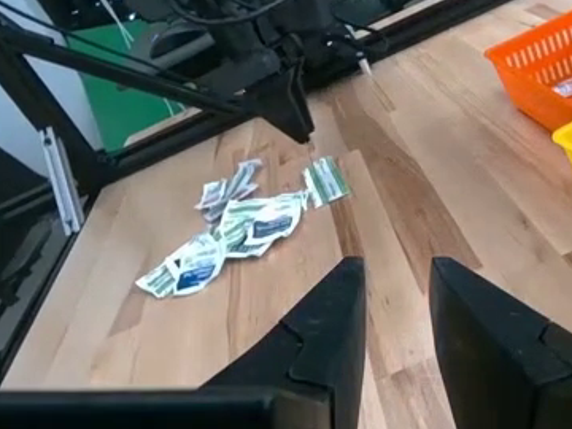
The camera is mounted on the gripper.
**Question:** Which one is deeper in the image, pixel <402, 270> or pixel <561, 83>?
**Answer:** pixel <561, 83>

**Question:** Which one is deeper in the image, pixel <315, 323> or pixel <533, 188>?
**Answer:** pixel <533, 188>

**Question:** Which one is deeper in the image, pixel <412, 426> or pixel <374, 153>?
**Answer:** pixel <374, 153>

